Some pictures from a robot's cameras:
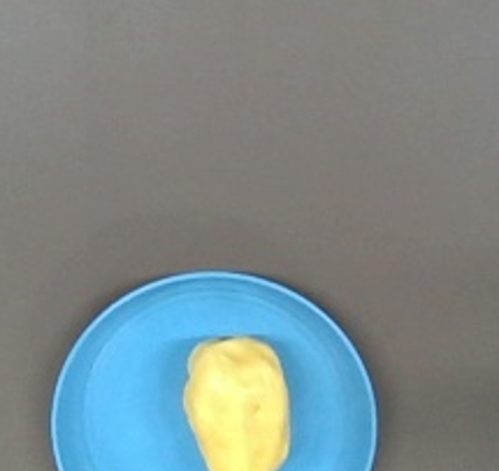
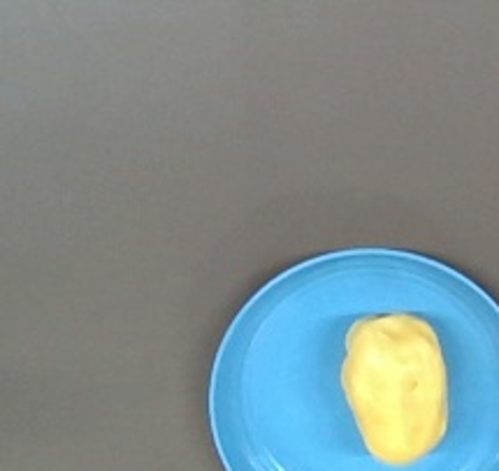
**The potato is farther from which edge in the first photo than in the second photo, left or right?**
Right

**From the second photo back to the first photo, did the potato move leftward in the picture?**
Yes

